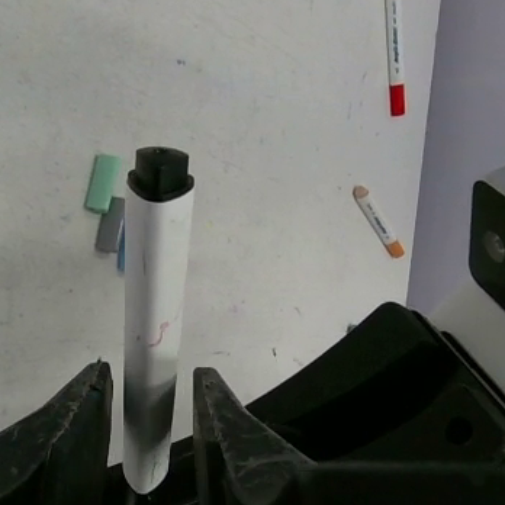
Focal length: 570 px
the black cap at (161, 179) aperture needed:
0.4 inches
